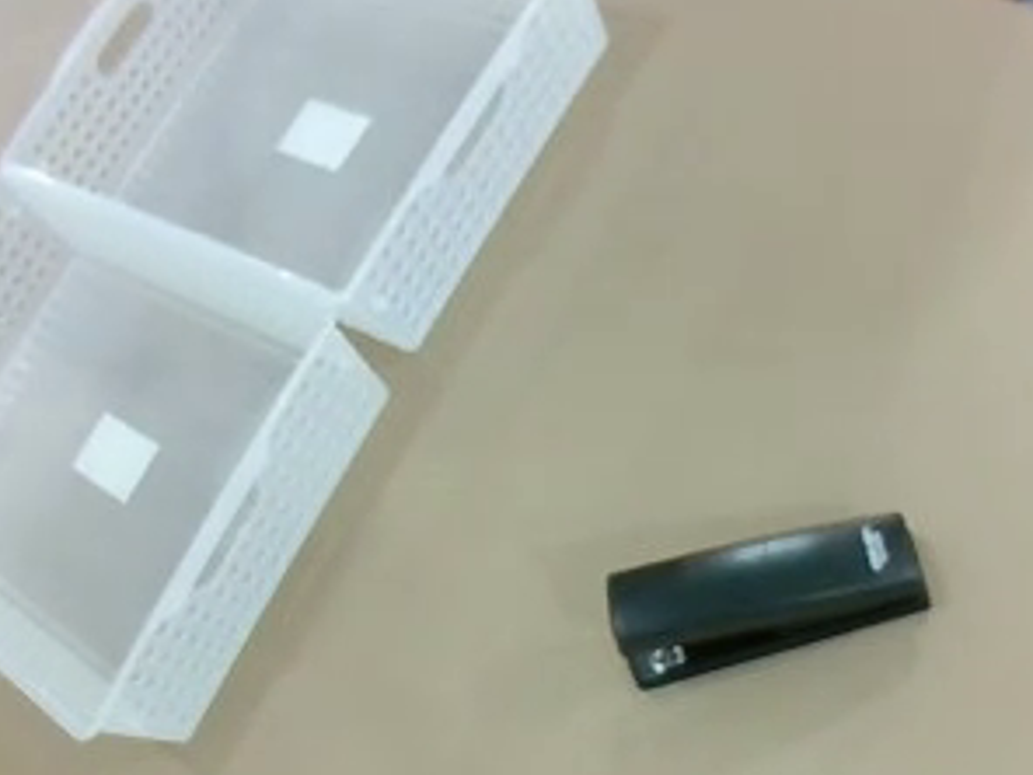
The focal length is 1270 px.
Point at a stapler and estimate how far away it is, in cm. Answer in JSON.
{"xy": [769, 598], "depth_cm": 45.0}
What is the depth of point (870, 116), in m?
0.541
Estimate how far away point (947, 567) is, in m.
0.467
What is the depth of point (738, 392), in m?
0.524
